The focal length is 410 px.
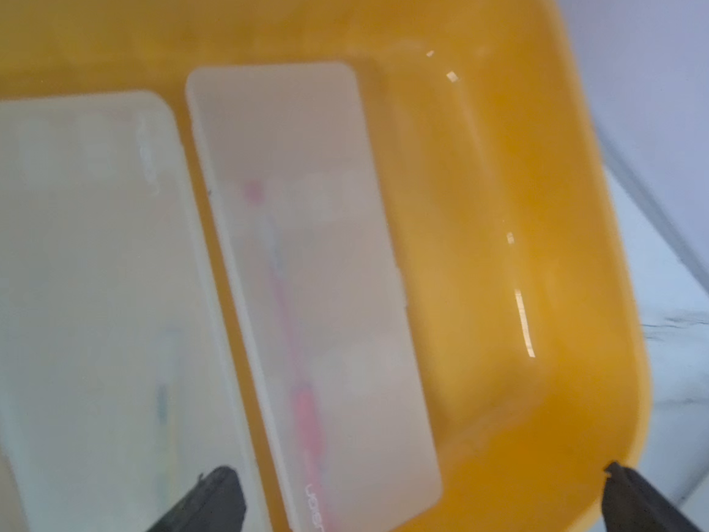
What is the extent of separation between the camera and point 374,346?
194 millimetres

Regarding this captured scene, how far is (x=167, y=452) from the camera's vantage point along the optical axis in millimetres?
174

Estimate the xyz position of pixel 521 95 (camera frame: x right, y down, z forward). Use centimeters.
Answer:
(8.4, -8.0, 19.2)

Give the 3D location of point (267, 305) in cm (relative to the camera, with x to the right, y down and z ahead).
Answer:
(-3.4, 1.5, 18.2)

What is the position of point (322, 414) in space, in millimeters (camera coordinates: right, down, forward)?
(-12, 61, 188)

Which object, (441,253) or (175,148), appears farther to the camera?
(441,253)

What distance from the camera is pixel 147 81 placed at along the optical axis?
0.18 metres

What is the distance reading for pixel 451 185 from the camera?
222 millimetres

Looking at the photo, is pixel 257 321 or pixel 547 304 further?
pixel 547 304

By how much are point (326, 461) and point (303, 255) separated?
0.09 meters

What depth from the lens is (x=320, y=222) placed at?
7.38 inches

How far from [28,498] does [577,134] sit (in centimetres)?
24.8

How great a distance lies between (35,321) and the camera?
0.530 ft

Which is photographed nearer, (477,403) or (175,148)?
(175,148)

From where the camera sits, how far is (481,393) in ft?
0.75

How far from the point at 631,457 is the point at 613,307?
6.7 centimetres

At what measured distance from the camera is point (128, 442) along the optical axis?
6.72 inches

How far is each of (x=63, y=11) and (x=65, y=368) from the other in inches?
4.29

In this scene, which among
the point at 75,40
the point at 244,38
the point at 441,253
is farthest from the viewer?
the point at 441,253

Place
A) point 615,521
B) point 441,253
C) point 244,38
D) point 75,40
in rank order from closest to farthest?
point 615,521
point 75,40
point 244,38
point 441,253

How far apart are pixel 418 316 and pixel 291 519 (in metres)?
0.10

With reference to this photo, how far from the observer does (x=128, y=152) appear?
6.61 inches

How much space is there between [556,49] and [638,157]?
16.0cm
